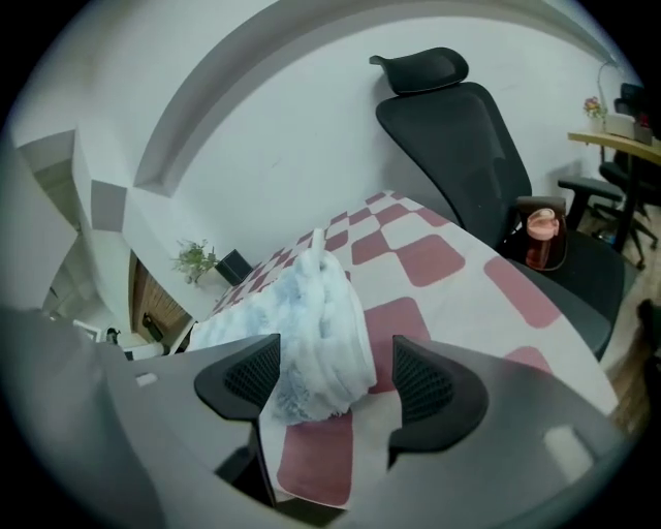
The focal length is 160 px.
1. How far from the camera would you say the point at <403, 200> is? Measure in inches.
Approximately 13.2 inches.
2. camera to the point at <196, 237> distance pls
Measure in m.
Approximately 0.665 meters.
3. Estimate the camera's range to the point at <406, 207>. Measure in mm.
Approximately 301 millimeters.
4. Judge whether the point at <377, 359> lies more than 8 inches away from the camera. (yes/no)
No.
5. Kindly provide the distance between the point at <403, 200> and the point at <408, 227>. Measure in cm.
Approximately 13.5 centimeters.
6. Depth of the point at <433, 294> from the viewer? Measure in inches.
Approximately 5.1 inches.
